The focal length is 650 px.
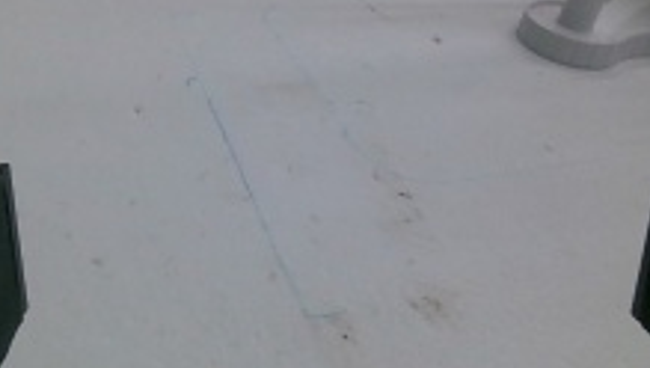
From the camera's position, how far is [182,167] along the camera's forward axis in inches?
10.15

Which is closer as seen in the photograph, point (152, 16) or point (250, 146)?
point (250, 146)

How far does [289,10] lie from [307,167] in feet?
0.47

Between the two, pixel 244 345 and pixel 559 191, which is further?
pixel 559 191

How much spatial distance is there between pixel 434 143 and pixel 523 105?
6.6cm

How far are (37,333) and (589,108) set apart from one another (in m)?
0.28

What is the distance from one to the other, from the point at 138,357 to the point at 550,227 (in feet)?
0.55

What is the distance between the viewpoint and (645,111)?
13.70 inches

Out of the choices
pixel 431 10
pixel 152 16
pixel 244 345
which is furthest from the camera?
pixel 431 10

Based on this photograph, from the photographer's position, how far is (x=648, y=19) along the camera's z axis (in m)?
0.41

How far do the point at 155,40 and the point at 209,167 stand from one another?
10.7 centimetres

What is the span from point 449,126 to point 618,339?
121mm

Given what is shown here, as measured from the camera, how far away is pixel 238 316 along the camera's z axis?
0.21m

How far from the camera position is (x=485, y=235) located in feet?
0.84

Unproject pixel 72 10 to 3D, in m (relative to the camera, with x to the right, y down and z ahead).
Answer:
(-0.140, -0.096, 0.342)

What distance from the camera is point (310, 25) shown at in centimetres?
36.8

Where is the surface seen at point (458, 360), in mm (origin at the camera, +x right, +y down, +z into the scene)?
(41, 55, 209)

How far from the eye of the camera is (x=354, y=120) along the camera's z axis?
11.88 inches

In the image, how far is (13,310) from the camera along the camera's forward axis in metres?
0.08

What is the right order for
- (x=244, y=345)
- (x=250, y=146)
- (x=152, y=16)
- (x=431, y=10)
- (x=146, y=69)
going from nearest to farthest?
(x=244, y=345) < (x=250, y=146) < (x=146, y=69) < (x=152, y=16) < (x=431, y=10)

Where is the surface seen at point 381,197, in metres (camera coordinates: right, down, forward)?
(0.022, 0.005, 0.263)

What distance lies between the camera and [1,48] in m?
0.30
